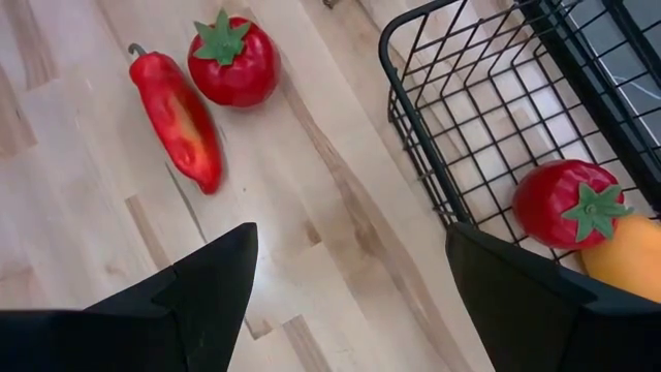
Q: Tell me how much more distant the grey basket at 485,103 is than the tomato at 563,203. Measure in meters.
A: 0.072 m
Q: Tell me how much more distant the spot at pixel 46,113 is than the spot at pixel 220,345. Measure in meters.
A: 0.213 m
